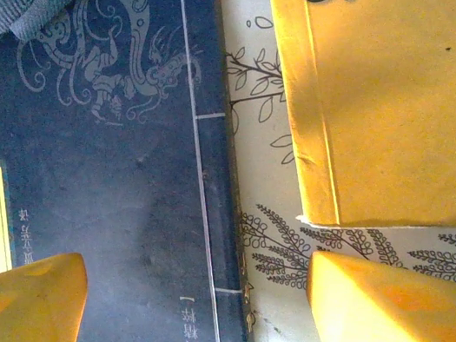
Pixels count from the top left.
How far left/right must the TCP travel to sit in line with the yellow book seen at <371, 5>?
Right: 4 cm.
